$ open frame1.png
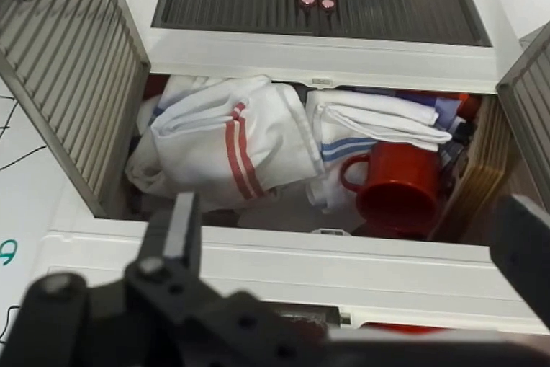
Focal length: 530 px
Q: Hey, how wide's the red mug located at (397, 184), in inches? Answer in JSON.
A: {"result_in": 4.4}
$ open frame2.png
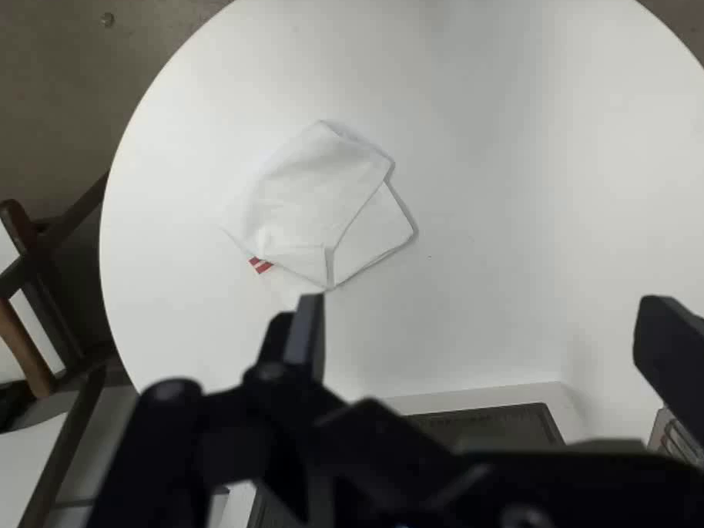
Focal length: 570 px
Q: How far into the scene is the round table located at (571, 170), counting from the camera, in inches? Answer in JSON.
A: {"result_in": 26.7}
